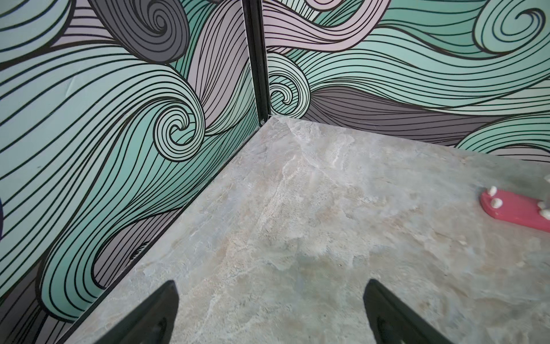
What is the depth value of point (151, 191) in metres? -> approximately 0.332 m
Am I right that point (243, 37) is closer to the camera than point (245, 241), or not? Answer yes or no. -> no
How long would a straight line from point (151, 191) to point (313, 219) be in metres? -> approximately 0.275 m
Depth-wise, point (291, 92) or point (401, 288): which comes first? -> point (401, 288)
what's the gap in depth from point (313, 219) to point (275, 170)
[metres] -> approximately 0.082 m
